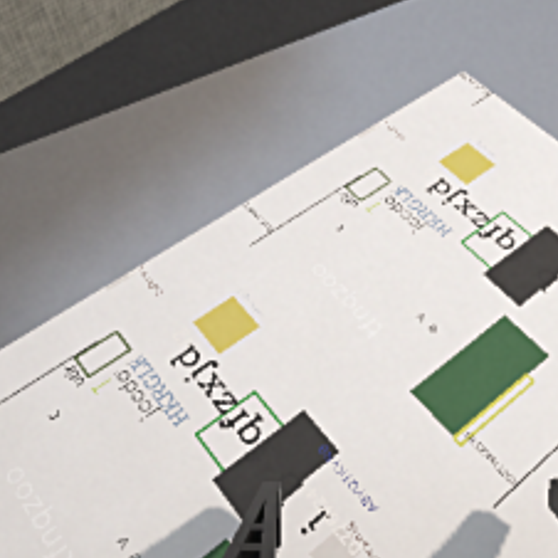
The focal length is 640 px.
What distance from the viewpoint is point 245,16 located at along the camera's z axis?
11.12 inches

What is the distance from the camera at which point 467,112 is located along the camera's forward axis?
9.95 inches

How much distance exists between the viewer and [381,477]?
0.578 feet

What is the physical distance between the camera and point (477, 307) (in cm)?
20.6

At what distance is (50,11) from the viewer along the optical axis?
598 mm

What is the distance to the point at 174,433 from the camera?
0.597ft

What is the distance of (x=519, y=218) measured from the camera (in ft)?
0.74

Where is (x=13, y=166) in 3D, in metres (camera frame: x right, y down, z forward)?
(-0.097, -0.040, 0.234)

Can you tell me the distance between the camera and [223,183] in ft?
0.76

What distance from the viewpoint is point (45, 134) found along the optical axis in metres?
0.24
